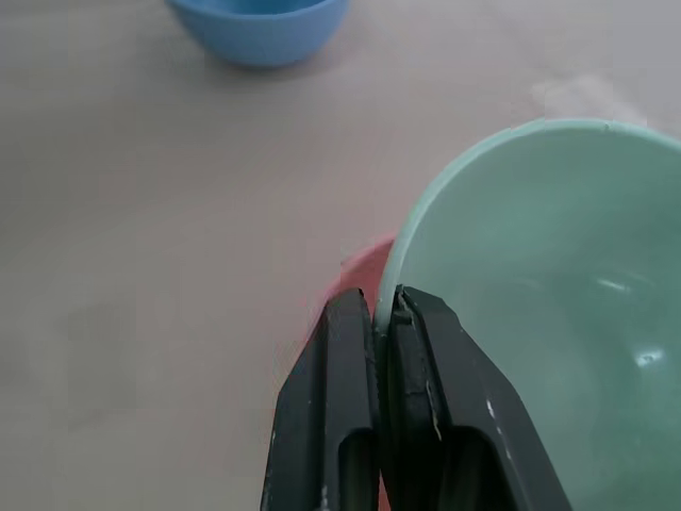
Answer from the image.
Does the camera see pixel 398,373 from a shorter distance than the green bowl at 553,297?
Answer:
Yes.
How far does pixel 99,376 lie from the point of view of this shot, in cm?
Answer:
18.5 cm.
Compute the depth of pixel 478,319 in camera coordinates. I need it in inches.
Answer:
5.2 in.
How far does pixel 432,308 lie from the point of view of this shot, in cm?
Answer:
7.7 cm.
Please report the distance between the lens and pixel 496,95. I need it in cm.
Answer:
28.9 cm.
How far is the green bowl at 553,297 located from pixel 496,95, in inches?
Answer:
7.9 in.
